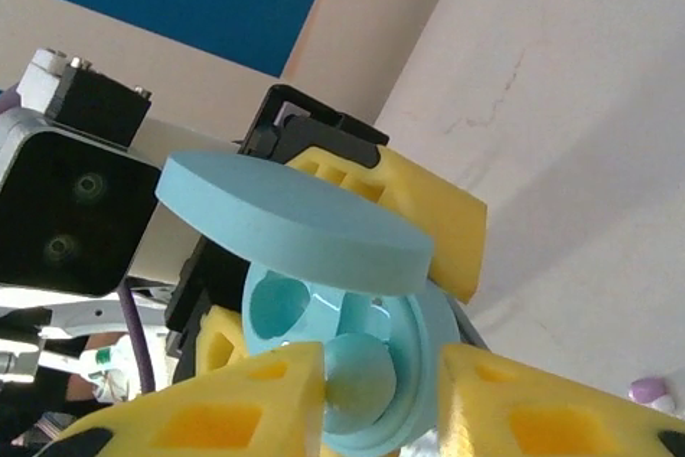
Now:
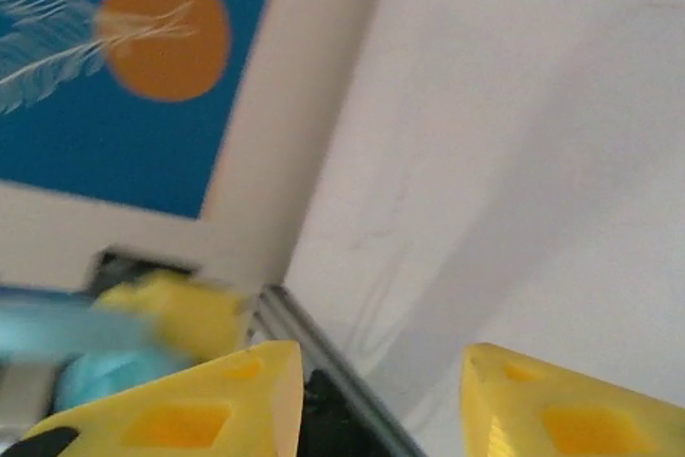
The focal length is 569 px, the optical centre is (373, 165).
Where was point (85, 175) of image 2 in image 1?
[171, 12]
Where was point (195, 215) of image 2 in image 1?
[278, 73]
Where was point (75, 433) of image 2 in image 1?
on the gripper
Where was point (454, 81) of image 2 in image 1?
out of view
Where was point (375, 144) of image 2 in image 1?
[485, 24]
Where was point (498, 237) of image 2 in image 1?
[623, 149]
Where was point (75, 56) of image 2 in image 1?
out of view
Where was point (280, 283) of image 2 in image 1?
hidden
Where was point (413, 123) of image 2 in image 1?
[536, 5]
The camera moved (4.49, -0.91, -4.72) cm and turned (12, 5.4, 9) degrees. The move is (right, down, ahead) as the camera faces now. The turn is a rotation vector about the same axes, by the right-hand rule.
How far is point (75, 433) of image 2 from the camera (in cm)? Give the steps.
Match in image 1: it moves with the camera, so can't triangulate
Estimated depth ≈ 6.2 cm
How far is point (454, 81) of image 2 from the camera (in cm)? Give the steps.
Match in image 1: out of view, so can't triangulate
Estimated depth ≈ 59.2 cm
